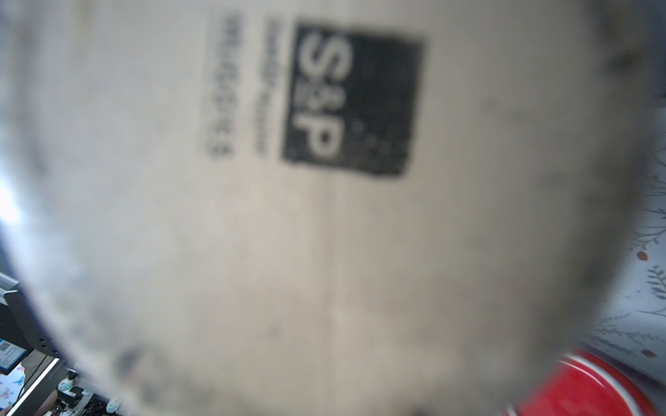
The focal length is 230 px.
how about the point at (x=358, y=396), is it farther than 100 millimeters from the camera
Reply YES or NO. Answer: NO
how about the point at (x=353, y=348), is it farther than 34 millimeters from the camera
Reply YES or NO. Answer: YES
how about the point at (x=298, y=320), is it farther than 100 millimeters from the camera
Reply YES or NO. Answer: NO
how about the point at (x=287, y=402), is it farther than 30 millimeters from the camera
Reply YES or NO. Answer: YES
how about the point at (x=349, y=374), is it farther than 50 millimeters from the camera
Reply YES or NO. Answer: YES
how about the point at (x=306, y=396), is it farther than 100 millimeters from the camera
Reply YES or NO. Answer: NO
